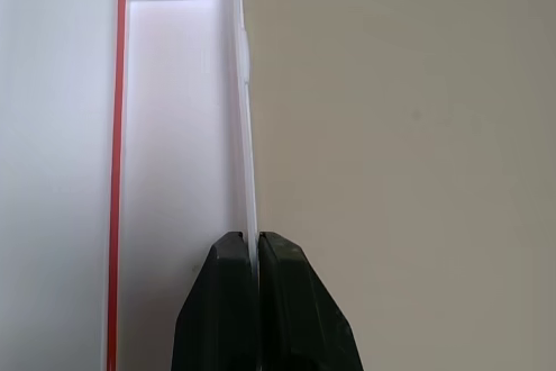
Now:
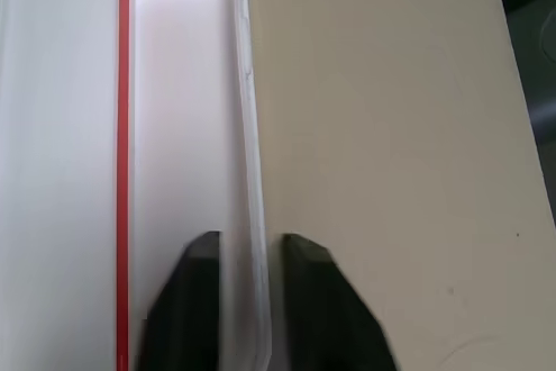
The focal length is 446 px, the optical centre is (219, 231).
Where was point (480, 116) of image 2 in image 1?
out of view
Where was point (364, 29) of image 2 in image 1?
[548, 183]
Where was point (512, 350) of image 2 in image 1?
out of view
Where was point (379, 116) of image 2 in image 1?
[542, 283]
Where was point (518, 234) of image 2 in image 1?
out of view
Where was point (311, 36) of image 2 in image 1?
[491, 170]
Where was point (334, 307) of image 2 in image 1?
on the gripper
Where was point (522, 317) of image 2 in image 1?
out of view
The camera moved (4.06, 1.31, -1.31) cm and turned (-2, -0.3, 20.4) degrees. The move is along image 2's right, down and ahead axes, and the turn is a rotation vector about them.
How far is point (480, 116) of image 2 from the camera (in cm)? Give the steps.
Match in image 1: out of view, so can't triangulate
Depth ≈ 13.2 cm
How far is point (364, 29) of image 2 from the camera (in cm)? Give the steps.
Match in image 1: (548, 183)
Lens distortion: small
Without the rotation = (548, 183) rotated by (2, 0.3, -20.4) degrees = (514, 54)
Shift in x = 514 − 364 = 150 px
Pixels from centre = 514 − 219 = 295 px
Depth = (focal length × move right − pixels from centre × move ahead) ÷ shift = (446 × 4.06 − 295 × (-1.31)) ÷ 150 = (1810.76 − (-386.45)) ÷ 150 = 2197.21 ÷ 150 = 14.6 cm
